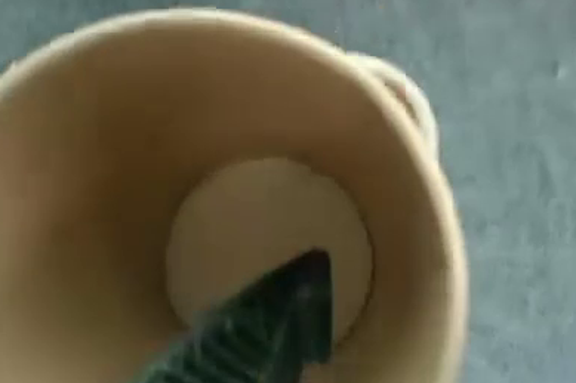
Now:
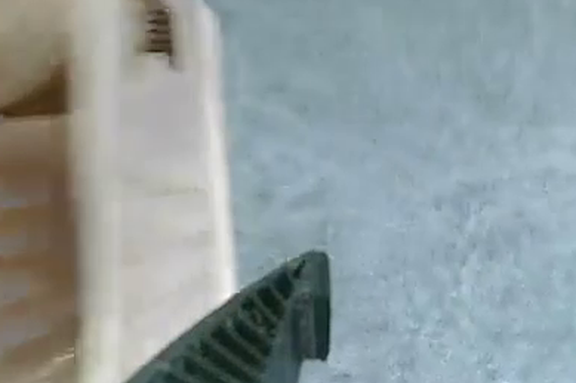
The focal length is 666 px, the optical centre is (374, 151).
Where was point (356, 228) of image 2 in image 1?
out of view
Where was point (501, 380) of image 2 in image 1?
out of view
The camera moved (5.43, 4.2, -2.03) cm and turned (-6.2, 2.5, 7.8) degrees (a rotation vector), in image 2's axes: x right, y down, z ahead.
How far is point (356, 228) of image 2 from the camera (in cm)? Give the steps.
Match in image 1: out of view, so can't triangulate
Estimated depth ≈ 28.4 cm
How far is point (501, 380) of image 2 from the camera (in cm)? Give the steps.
Match in image 1: out of view, so can't triangulate
Estimated depth ≈ 28.3 cm
